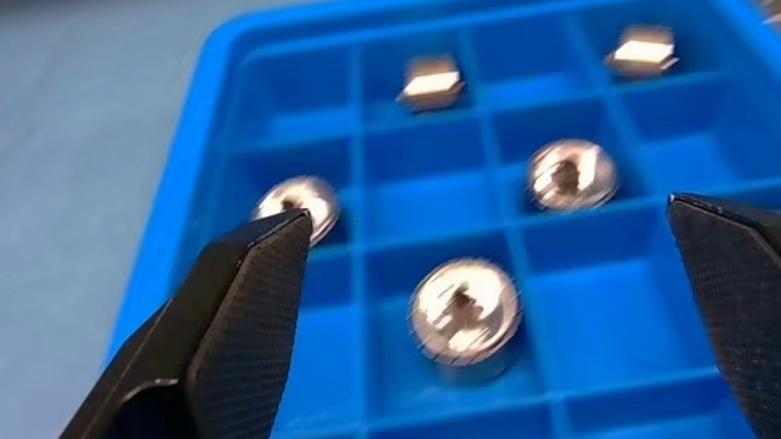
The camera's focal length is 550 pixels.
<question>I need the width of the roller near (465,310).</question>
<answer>3.5cm</answer>
